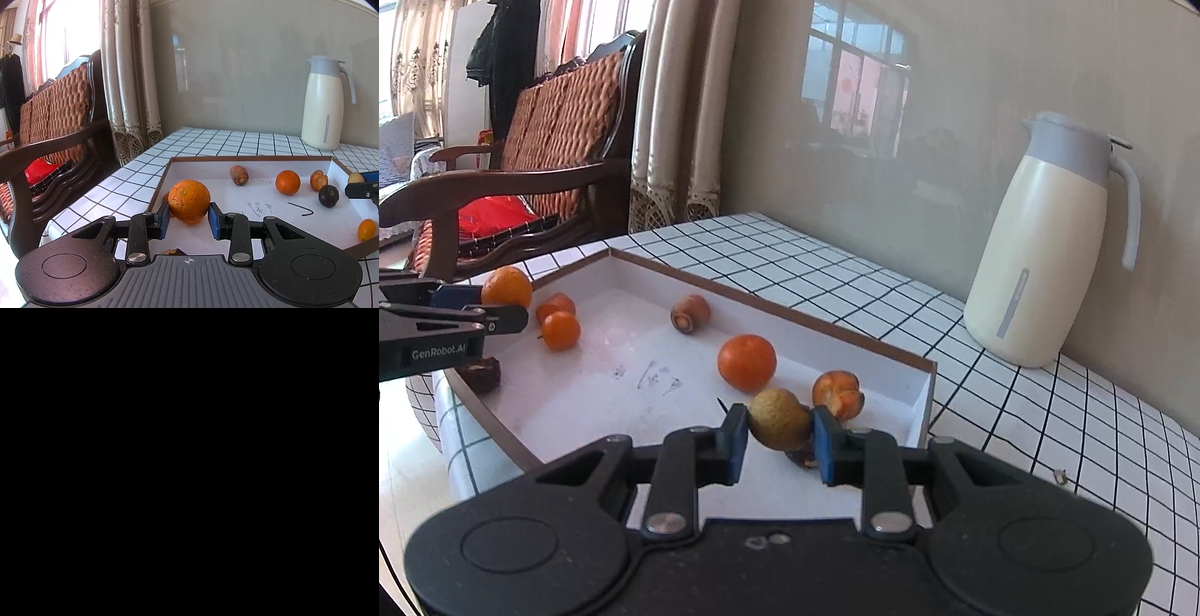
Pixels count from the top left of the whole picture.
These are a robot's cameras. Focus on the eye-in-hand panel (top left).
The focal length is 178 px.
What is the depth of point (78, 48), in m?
0.866
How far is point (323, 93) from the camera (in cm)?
34.9
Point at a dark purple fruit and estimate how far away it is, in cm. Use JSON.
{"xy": [329, 196], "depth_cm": 20.9}
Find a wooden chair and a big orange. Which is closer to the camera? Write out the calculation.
Wooden chair: at (55, 132), depth ≈ 78.5 cm
Big orange: at (189, 204), depth ≈ 13.9 cm
Compare the depths: 13.9 < 78.5
Closer to the camera: big orange
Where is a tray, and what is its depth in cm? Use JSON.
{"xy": [251, 158], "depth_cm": 30.0}
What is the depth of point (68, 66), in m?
0.733
